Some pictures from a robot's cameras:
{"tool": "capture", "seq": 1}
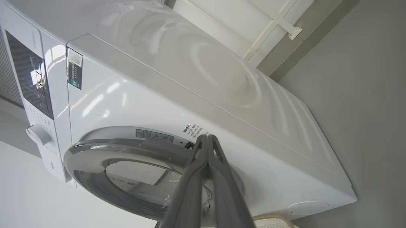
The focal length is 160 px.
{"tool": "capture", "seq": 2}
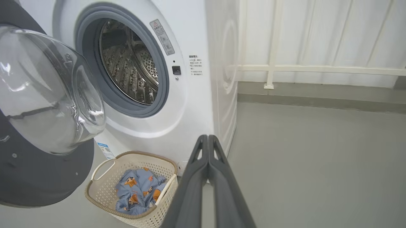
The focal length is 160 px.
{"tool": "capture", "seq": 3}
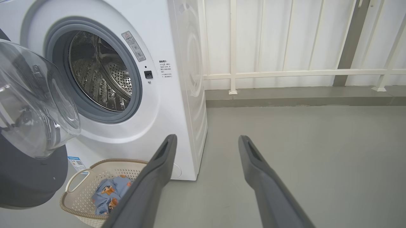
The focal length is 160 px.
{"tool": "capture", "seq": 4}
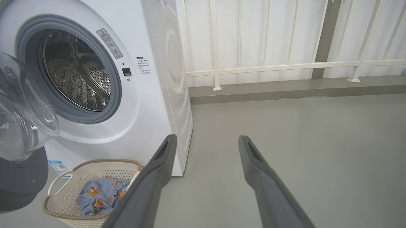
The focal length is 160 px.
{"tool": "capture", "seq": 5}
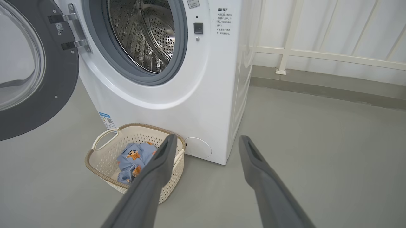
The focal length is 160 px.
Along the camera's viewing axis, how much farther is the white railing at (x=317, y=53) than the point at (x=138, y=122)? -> ~14.2 inches.
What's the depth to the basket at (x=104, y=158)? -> ~20.6 inches.
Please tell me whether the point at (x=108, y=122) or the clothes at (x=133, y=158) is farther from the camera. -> The point at (x=108, y=122).
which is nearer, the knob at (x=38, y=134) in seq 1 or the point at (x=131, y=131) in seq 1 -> The point at (x=131, y=131) in seq 1.
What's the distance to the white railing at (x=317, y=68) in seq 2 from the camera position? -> ~39.3 inches.
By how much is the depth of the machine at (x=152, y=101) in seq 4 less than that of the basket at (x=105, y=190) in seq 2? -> 3.4 inches.
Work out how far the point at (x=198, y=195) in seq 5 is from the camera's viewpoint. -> ~19.5 inches.
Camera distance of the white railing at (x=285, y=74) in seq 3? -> ~46.2 inches.
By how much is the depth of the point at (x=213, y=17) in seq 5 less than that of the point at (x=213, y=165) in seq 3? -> 16.1 inches.
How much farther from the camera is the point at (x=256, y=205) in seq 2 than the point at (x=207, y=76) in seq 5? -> 5.7 inches.
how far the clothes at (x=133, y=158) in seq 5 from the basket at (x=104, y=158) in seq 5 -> ~3.5 inches.
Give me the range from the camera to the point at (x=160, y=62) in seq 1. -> ~10.5 inches.
